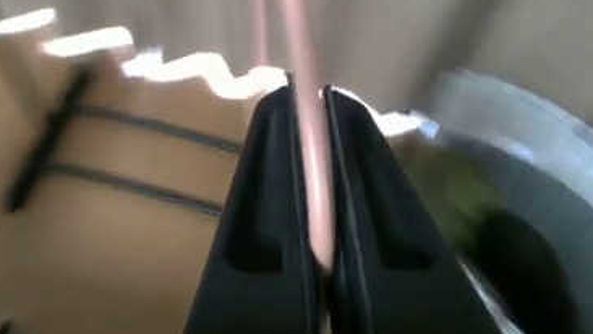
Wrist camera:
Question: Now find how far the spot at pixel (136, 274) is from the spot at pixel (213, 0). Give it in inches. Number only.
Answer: 22.2

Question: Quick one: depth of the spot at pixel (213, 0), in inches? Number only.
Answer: 40.5

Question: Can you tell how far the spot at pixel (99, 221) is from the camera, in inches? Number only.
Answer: 42.7

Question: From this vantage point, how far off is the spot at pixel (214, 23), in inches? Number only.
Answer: 43.0

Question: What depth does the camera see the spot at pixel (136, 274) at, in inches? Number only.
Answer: 41.3

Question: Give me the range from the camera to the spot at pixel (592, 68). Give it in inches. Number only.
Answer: 41.7

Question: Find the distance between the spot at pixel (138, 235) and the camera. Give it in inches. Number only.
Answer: 42.5

